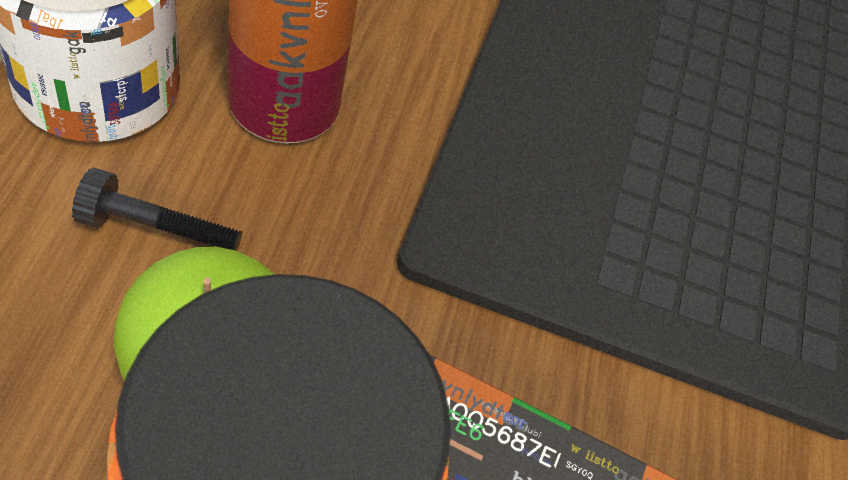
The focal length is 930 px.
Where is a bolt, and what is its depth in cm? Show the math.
Location: (107, 203)
Edge pixels: (76, 192), (239, 242)
Span in pixels = √((239 − 76)² + (242 − 192)²) = 170 px
Actual span ≈ 6.7 cm
Distance from the camera = focal length × actual span ÷ span in pixels = 930 × 6.7 ÷ 170 = 36.7 cm
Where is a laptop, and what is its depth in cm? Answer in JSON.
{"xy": [658, 191], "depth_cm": 44.7}
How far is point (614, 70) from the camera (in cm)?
48.7
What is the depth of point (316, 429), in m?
0.21
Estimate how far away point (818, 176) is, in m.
0.47
